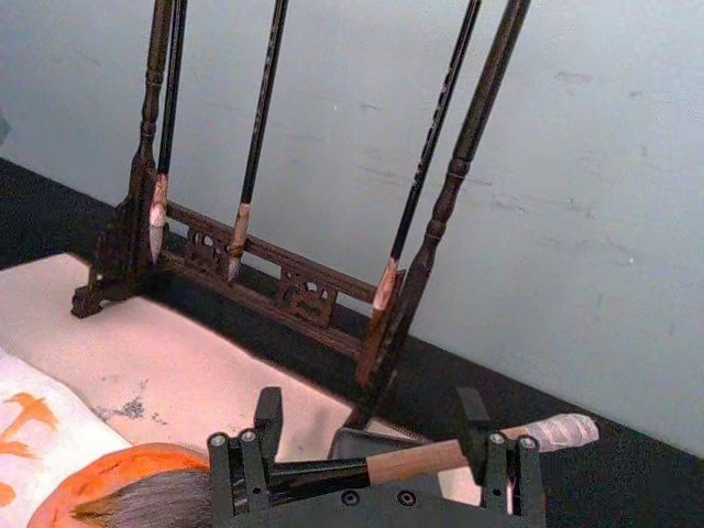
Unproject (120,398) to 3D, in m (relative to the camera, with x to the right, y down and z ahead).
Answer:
(-0.159, 0.094, 0.299)

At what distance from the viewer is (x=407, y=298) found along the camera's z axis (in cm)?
29.2

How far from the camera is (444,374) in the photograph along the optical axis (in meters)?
0.429

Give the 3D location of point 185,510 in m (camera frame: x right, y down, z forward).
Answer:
(-0.075, 0.113, 0.196)

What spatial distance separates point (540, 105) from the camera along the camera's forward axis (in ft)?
1.251

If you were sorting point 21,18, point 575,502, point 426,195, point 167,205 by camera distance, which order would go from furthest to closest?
1. point 21,18
2. point 426,195
3. point 167,205
4. point 575,502

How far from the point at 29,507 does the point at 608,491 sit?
384 mm

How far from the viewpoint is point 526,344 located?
1.452 ft

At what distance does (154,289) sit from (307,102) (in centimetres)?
25.2

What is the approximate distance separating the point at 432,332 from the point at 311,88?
29.5 cm

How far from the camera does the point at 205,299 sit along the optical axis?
1.447ft

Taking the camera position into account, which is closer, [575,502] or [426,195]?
[575,502]

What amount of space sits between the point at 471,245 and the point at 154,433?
32.3 cm

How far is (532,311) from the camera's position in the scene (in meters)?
0.432

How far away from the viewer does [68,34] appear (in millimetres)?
572

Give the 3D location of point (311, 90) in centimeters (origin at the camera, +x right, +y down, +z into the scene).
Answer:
(-4.0, -18.6, 46.1)

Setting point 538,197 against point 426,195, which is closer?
point 538,197

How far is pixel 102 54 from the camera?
1.834 ft

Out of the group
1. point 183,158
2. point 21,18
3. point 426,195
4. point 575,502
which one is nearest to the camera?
point 575,502

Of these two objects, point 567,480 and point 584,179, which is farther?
point 584,179

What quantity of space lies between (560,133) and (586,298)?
15.6cm

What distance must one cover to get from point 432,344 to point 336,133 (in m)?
0.252

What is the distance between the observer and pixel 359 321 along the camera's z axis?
1.599ft
